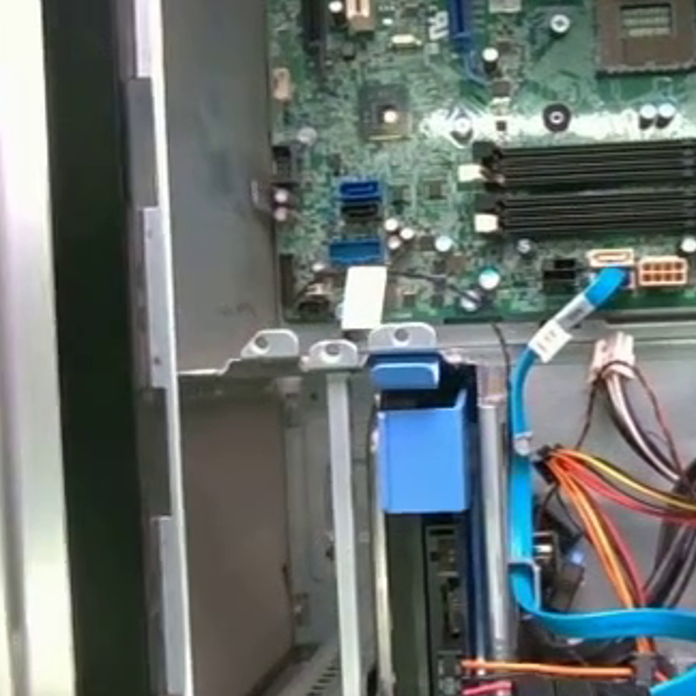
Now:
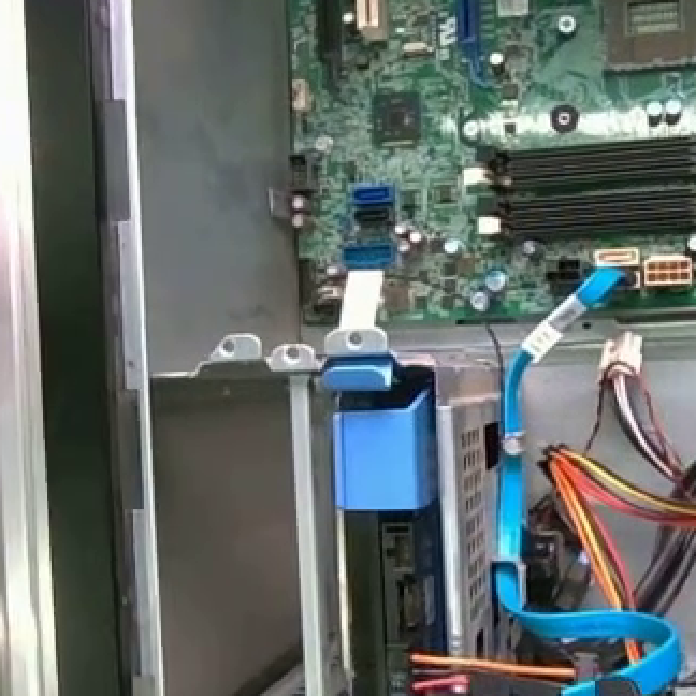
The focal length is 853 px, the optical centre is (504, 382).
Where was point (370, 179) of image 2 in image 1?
[356, 173]
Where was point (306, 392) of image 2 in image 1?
[344, 390]
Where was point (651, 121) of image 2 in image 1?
[643, 123]
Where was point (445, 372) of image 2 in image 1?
[482, 370]
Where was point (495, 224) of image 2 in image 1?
[492, 222]
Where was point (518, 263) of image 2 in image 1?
[510, 262]
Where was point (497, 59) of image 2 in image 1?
[491, 55]
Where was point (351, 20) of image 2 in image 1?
[339, 9]
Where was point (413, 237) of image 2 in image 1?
[404, 234]
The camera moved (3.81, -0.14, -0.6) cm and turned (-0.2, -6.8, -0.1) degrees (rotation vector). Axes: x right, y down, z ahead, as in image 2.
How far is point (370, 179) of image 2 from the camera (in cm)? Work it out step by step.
Match in image 1: (356, 173)
Lens distortion: small
Without the rotation = (356, 173) rotated by (0.2, 6.8, 0.1) degrees = (459, 172)
Parallax in x = 459 - 370 = 89 px
Pixels from centre = 459 - 504 = -45 px
Depth = (focal length * move right - pixels from centre * move ahead) / parallax = (853 * 3.81 - (-45) * (-0.6)) / 89 = (3249.93 - 27) / 89 = 3222.93 / 89 = 36.2 cm
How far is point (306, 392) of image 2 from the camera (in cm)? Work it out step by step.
Match in image 1: (344, 390)
Lens distortion: small
Without the rotation = (344, 390) rotated by (0.2, 6.8, 0.1) degrees = (447, 387)
Parallax in x = 447 - 306 = 141 px
Pixels from centre = 447 - 504 = -57 px
Depth = (focal length * move right - pixels from centre * move ahead) / parallax = (853 * 3.81 - (-57) * (-0.6)) / 141 = (3249.93 - 34.2) / 141 = 3215.73 / 141 = 22.8 cm
